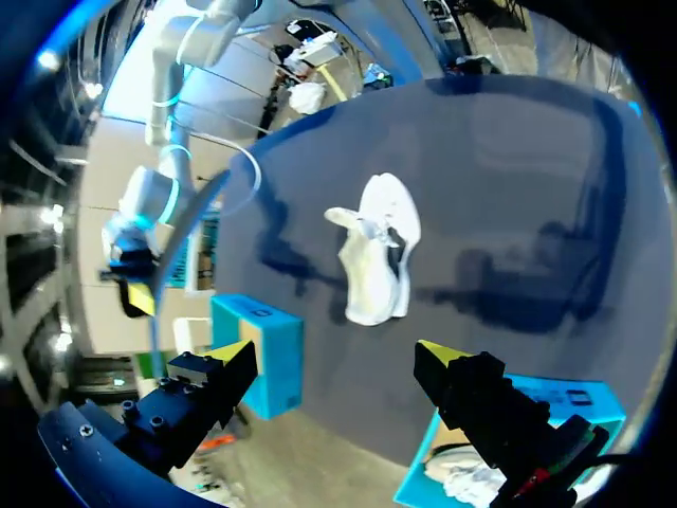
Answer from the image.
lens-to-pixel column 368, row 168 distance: 490 mm
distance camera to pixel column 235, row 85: 1732 mm
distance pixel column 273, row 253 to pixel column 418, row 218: 464 mm
